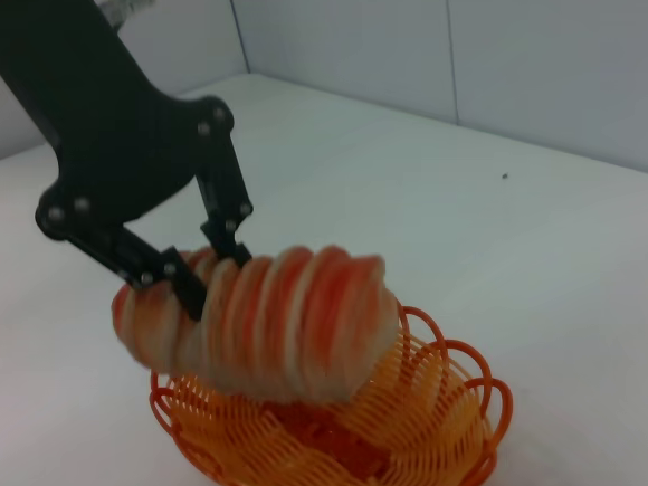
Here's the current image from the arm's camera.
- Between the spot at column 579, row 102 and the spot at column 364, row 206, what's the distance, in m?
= 0.179
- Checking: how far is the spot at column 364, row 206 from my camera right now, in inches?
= 21.0
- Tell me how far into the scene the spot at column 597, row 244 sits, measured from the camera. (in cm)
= 42.5
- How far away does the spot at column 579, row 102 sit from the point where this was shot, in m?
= 0.514
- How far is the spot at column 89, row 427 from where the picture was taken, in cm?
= 36.6
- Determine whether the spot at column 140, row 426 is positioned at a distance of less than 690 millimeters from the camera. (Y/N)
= Y
